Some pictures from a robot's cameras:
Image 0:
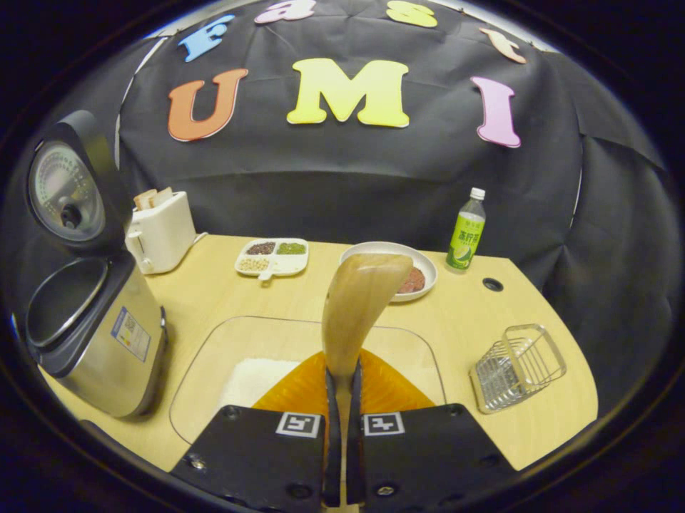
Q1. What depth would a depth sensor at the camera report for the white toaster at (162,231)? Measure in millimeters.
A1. About 369 millimeters

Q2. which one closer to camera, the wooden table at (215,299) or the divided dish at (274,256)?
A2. The wooden table

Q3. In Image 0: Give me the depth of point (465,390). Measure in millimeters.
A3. About 219 millimeters

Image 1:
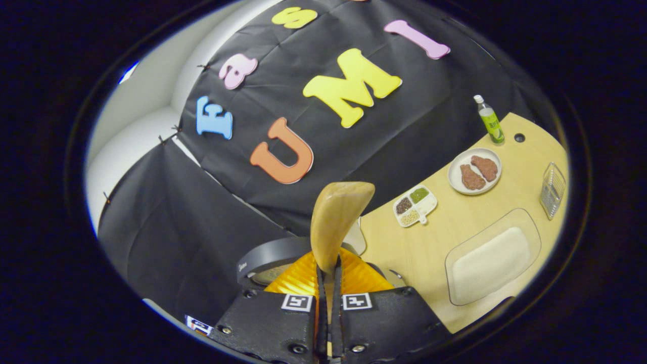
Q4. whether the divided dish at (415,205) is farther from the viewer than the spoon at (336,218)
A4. Yep

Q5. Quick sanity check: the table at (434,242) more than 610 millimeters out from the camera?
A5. Nope

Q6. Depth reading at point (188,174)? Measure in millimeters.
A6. About 677 millimeters

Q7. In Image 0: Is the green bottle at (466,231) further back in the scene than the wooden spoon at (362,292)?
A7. Yep

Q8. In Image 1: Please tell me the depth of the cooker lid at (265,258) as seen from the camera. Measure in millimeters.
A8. About 190 millimeters

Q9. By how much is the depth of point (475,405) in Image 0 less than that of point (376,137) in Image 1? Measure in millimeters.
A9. 421 millimeters

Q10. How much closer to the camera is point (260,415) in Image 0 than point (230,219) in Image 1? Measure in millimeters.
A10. 739 millimeters

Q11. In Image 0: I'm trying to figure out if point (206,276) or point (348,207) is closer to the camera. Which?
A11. Point (206,276)

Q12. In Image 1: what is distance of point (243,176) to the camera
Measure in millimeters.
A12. About 815 millimeters

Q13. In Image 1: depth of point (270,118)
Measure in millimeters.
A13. About 658 millimeters

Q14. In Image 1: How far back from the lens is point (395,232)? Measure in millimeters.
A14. About 531 millimeters

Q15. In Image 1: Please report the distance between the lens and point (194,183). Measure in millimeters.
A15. About 702 millimeters

